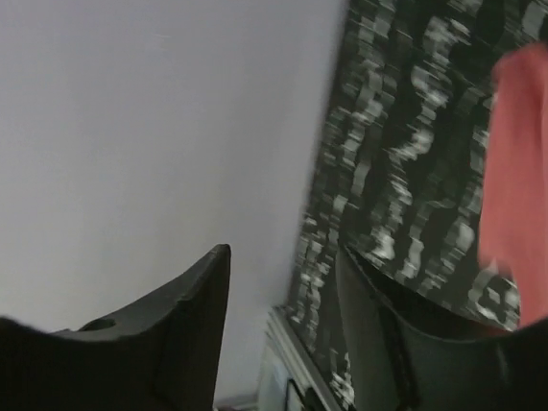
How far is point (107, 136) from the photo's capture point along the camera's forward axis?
59.8 cm

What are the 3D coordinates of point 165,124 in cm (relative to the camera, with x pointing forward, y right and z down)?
(62.2, -17.8, -13.4)

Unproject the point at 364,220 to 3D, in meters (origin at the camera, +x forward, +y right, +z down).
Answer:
(0.545, 0.132, 0.022)

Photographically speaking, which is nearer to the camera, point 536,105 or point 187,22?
point 536,105

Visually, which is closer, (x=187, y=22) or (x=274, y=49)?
(x=187, y=22)

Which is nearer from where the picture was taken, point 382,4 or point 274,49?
point 382,4

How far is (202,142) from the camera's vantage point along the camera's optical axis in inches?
25.89

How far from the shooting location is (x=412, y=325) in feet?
0.228

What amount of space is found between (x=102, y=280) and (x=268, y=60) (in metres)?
0.496

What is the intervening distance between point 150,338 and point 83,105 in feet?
1.955

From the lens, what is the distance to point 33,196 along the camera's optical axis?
59.6 centimetres

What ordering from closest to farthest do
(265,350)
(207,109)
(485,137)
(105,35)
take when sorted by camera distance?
1. (485,137)
2. (105,35)
3. (207,109)
4. (265,350)

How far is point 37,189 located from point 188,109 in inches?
10.45

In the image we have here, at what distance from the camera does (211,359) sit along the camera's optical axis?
110 millimetres

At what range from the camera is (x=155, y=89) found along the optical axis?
0.594 meters

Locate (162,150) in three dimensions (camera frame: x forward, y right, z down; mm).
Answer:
(638, -187, -93)

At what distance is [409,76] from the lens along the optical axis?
0.453 metres

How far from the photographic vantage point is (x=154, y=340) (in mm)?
64

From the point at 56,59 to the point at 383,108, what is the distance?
1.513 feet

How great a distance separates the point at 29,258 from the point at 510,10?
2.440 feet

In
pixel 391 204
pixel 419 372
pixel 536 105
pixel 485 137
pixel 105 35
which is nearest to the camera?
pixel 419 372

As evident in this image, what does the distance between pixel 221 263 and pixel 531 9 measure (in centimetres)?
36.5

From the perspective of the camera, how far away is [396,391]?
6.9 centimetres
